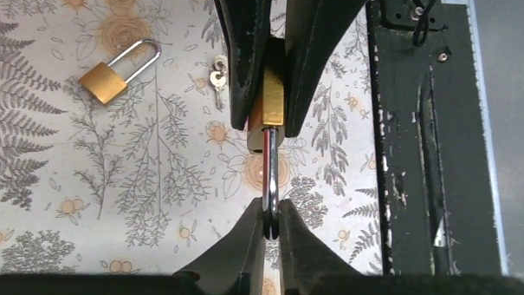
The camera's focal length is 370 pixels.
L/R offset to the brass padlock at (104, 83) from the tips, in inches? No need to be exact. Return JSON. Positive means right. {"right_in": -6}
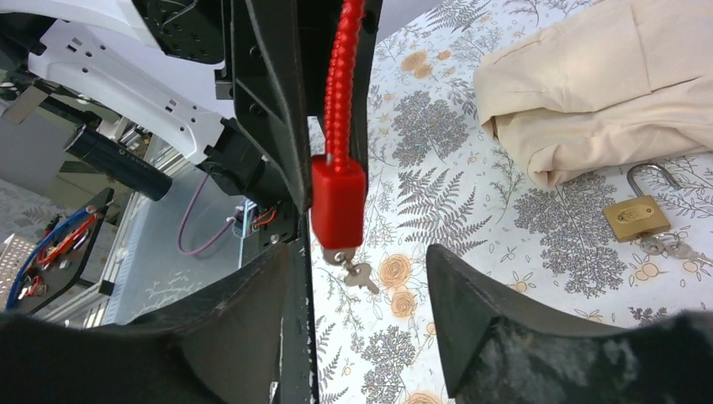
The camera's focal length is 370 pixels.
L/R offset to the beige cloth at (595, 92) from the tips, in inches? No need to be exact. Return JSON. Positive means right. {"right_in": 9}
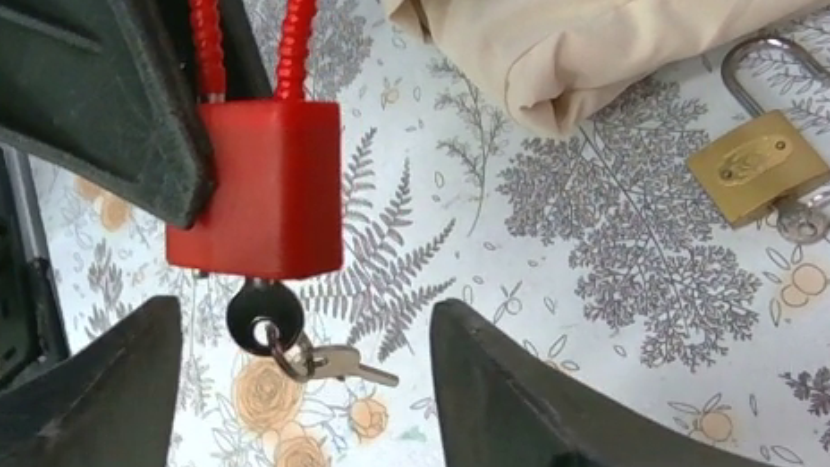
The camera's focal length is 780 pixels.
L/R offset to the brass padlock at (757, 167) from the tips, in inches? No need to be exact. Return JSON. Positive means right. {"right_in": 6}
